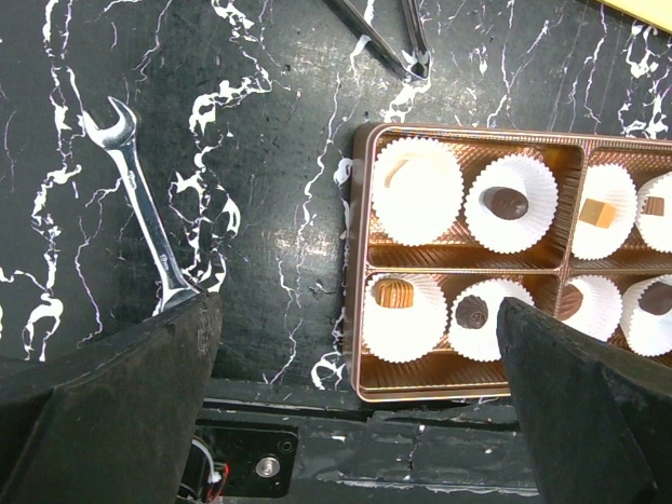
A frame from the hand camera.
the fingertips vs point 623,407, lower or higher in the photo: higher
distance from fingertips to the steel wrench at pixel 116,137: 25.4 centimetres
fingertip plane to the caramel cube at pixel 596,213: 18.3 centimetres
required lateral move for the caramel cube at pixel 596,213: right
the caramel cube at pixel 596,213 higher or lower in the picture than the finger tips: higher
